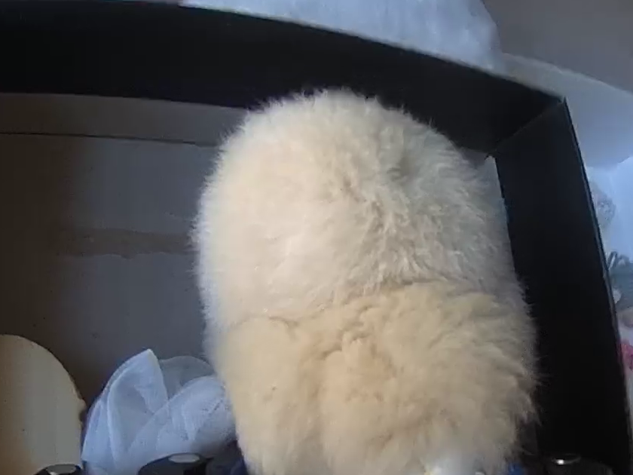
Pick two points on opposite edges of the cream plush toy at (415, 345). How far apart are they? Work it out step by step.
True size ≈ 6.2 cm
Opposite edges: (219, 374), (531, 328)
Size in pixels = √((531 − 219)² + (374 − 328)²) = 315 px
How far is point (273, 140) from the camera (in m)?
0.108
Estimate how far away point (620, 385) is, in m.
0.159
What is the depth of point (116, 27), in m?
0.127
